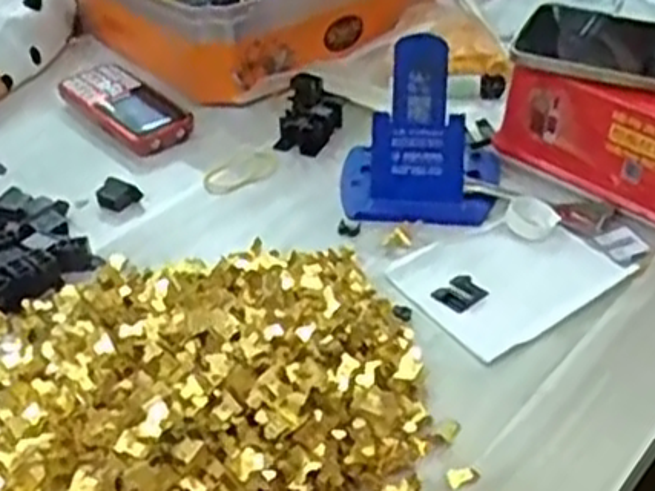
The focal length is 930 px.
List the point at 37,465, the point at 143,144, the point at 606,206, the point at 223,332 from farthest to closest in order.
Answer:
the point at 143,144 → the point at 606,206 → the point at 223,332 → the point at 37,465

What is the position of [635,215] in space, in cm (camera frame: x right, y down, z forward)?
(18.9, -1.8, 56.6)

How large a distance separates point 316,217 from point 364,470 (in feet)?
0.69

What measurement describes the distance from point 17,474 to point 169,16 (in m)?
0.40

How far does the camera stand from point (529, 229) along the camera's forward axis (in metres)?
0.56

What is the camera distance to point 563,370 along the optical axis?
488 mm

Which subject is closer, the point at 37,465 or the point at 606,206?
the point at 37,465

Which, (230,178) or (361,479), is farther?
(230,178)

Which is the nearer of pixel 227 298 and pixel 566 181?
pixel 227 298

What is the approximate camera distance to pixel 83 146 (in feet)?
2.19

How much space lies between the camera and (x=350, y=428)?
0.43 m

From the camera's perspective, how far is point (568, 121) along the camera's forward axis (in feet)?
1.94

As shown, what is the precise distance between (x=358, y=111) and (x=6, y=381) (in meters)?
0.34

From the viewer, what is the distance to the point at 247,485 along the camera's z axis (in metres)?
0.39

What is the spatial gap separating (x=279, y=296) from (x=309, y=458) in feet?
0.34

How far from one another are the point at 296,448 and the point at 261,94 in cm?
36.9

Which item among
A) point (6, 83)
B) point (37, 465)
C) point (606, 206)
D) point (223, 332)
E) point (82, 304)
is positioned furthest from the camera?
point (6, 83)

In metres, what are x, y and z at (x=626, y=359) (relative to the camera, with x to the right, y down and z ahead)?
(0.171, 0.065, 0.528)

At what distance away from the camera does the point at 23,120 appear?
70.7 centimetres

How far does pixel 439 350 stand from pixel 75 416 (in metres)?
0.19

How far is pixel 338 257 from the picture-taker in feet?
1.79

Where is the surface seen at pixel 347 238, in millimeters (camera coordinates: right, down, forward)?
(12, -4, 572)

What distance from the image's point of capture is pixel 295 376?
1.423 feet
